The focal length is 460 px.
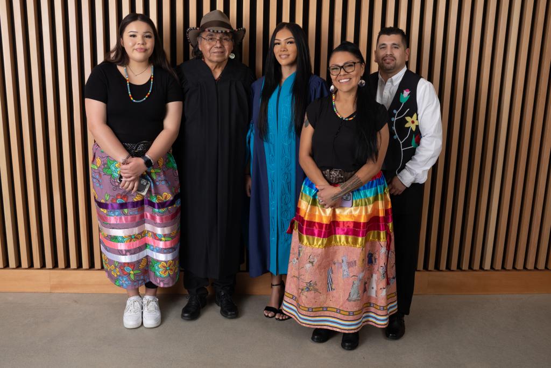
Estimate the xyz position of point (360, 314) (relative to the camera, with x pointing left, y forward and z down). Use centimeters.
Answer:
(-46, 249, 71)

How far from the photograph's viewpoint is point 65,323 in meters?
2.79

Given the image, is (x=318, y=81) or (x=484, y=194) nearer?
(x=318, y=81)

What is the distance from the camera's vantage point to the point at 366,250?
8.00 ft

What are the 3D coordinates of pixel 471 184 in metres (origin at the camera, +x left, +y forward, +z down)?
(-1.39, 3.27, 0.00)

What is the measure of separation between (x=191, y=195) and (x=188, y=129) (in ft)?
1.34

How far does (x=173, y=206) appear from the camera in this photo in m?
2.72

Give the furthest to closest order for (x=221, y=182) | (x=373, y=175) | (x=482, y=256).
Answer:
(x=482, y=256) > (x=221, y=182) > (x=373, y=175)

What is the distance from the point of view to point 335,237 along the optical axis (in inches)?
96.2

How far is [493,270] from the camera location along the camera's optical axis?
338cm

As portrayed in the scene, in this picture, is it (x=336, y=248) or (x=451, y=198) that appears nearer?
(x=336, y=248)

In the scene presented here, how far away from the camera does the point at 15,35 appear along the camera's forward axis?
2975 millimetres

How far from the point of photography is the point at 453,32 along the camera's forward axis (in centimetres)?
303

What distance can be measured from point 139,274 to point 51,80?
4.58ft

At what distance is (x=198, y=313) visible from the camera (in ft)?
9.53

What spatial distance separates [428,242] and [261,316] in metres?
1.36

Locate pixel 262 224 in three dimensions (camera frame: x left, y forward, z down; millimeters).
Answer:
(79, 2877, 256)

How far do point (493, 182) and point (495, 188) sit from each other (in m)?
0.05

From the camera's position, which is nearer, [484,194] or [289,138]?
[289,138]

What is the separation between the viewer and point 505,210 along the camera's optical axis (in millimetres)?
3309

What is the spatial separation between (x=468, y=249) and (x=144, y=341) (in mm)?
2326

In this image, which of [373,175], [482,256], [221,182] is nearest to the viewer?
[373,175]

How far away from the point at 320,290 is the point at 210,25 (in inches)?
63.9
